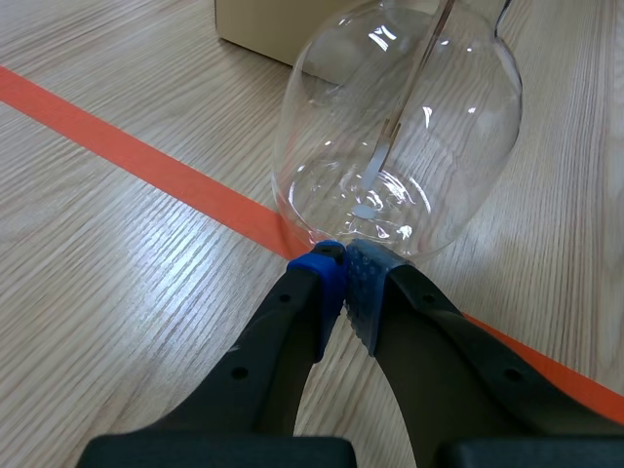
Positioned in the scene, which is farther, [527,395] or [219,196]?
[219,196]

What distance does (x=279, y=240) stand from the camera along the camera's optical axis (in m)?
0.178

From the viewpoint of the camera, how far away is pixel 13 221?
0.528 feet

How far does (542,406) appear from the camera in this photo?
59 millimetres

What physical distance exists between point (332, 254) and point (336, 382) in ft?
0.199

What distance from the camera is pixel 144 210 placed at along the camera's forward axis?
175 millimetres

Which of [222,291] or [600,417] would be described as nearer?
[600,417]

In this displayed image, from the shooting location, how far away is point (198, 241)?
171 mm

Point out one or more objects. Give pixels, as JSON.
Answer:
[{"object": "flask", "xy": [400, 147]}]

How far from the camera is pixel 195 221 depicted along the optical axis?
176 millimetres

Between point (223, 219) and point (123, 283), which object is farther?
point (223, 219)

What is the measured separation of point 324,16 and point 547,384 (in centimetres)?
23.0

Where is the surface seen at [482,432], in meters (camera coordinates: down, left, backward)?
(0.033, -0.029, -0.065)

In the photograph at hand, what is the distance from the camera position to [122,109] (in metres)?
0.208

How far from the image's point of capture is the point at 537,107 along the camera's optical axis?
0.911 ft

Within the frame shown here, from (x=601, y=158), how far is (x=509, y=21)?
17.4 centimetres

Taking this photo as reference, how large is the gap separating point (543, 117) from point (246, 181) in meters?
0.221

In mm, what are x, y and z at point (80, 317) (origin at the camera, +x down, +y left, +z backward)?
(29, 89, -144)
